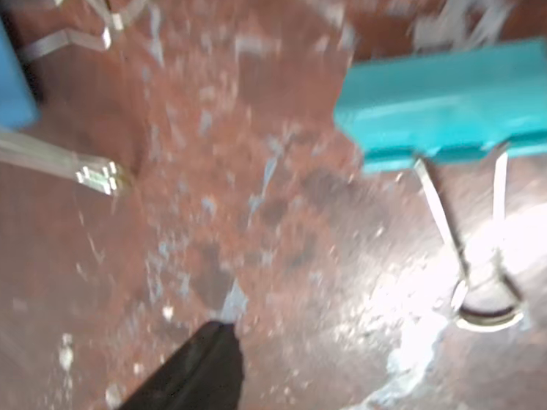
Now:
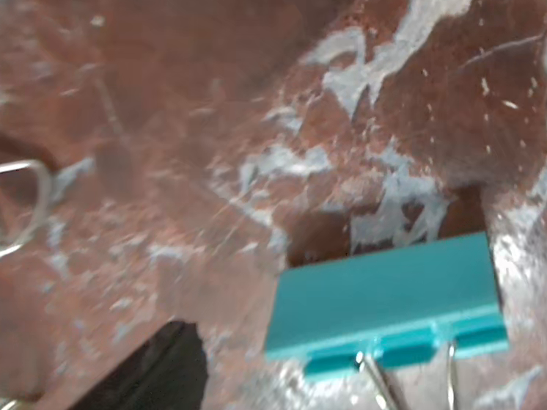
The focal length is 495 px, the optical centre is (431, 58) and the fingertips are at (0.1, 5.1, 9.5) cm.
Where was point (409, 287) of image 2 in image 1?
[467, 88]
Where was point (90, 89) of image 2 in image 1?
out of view
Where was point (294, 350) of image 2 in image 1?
[358, 139]
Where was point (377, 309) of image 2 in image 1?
[435, 106]
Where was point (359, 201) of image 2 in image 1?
[425, 1]
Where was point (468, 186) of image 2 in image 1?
out of view
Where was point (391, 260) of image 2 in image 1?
[450, 61]
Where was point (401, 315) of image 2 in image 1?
[457, 114]
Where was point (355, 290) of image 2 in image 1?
[416, 87]
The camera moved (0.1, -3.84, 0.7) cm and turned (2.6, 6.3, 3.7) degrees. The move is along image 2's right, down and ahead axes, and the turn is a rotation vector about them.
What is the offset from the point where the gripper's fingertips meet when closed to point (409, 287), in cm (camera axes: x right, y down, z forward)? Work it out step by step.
In image 1: (467, 88)
Lens distortion: small
Without the rotation = (467, 88) rotated by (-2.6, -6.3, -3.7) degrees = (415, 110)
Shift in y = 110 − 287 = -177 px
Pixels from centre = 110 − 58 = 52 px
Depth = (focal length × move down − pixels from centre × move ahead) / shift = (495 × (-3.84) − 52 × 0.7) / (-177) = (-1900.8 − 36.4) / (-177) = -1937.2 / (-177) = 10.9 cm
Right of the camera ≈ -0.5 cm
Down from the camera ≈ 4.7 cm
Offset = (right, down, depth) − fingertips = (-0.5, 4.7, 10.9) − (0.1, 5.1, 9.5) = (-0.6, -0.4, 1.4) cm
Would closing now pinch that exact spot? maybe
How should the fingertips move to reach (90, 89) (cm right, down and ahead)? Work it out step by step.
In image 1: out of view, so can't triangulate
Estimated depth ≈ 11.3 cm
Right of the camera = (x − centre x) × depth / focal length = (90 − 431) × 11.3 / 495 = -7.8 cm
Down from the camera = (y − centre y) × depth / focal length = (89 − 58) × 11.3 / 495 = 0.7 cm
Offset = (right, down, depth) − fingertips = (-7.8, 0.7, 11.3) − (0.1, 5.1, 9.5) = (-7.9, -4.4, 1.8) cm
Would closing now pinch that exact spot? no
